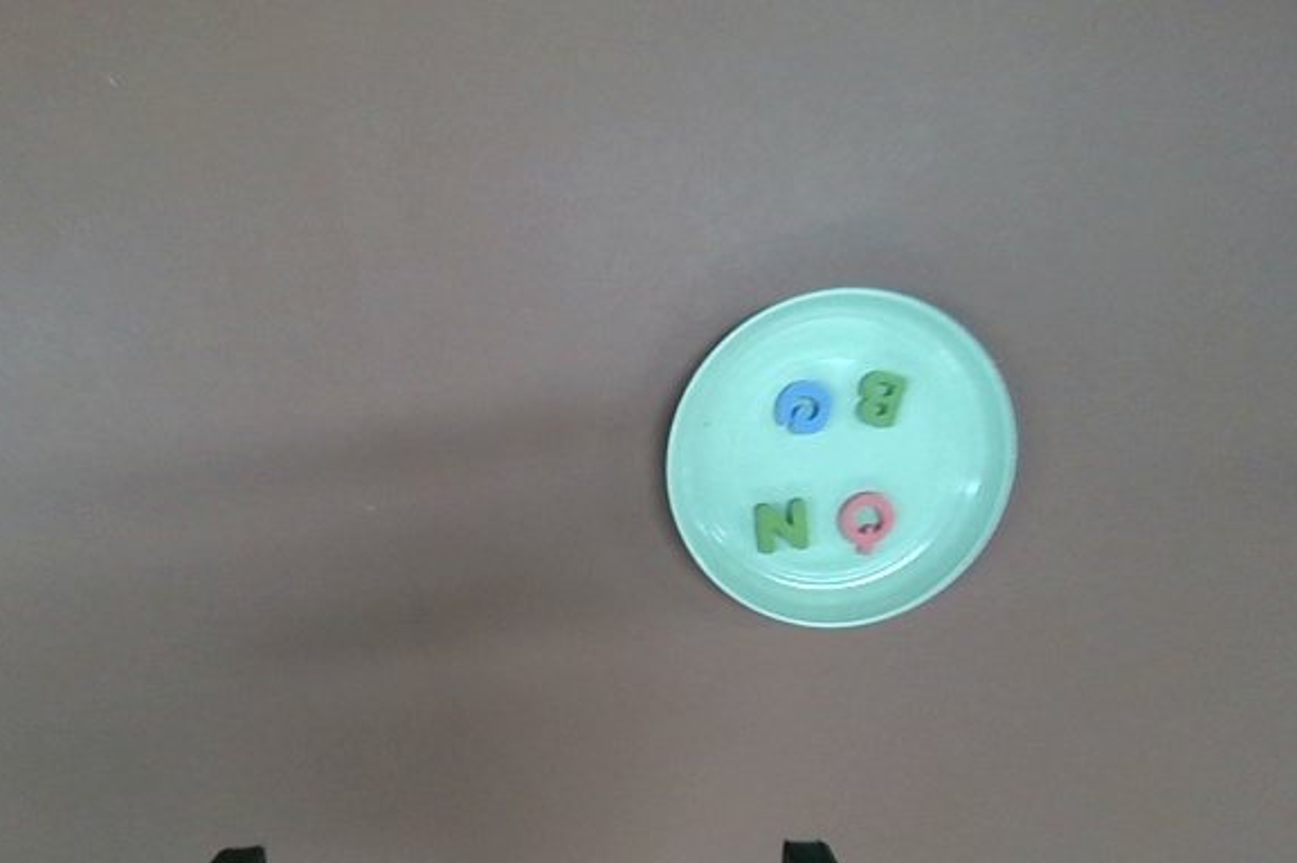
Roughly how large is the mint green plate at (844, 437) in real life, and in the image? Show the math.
Actual size ≈ 19.9 cm
Opposite edges: (715, 583), (965, 333)
Apparent size = √((965 - 715)² + (583 - 333)²) = 354 px
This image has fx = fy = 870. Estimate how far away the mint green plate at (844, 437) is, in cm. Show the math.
Distance from the camera = focal length × actual size / apparent size = 870 × 19.9 / 354 = 48.9 cm
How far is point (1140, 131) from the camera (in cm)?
46.9
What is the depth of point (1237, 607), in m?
0.54
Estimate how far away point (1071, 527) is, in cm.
52.8
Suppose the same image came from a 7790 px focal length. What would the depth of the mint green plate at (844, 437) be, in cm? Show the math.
Distance from the camera = focal length × actual size / apparent size = 7790 × 19.9 / 354 = 437.9 cm
